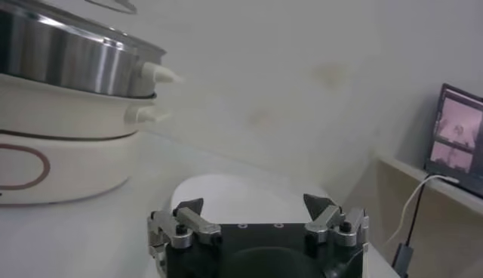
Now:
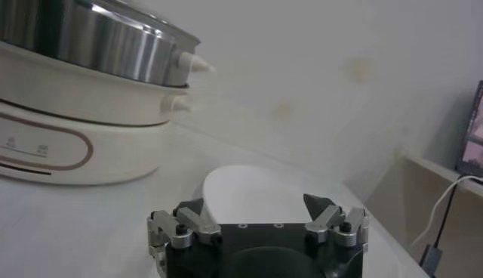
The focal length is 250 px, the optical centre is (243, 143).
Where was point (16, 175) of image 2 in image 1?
out of view
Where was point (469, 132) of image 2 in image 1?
[435, 133]
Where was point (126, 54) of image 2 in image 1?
[84, 66]
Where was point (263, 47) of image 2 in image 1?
[236, 54]
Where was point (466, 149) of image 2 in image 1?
[433, 148]
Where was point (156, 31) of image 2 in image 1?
[117, 43]
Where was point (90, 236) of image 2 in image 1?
[46, 259]
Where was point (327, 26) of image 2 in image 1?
[298, 33]
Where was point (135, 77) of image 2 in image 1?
[97, 90]
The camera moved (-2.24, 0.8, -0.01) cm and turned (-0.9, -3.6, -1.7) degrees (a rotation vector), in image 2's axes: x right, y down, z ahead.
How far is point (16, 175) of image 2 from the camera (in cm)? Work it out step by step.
Match in image 1: out of view, so can't triangulate
Depth by eye: about 27.6 cm
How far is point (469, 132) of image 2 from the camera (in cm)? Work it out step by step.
Match in image 1: (435, 133)
Lens distortion: small
Corrected for the turn = (435, 133) rotated by (0.9, 3.6, 1.7) degrees = (462, 135)
Disparity in x = 462 - 469 = -7 px, too small to triangulate
Depth by eye: about 65.2 cm
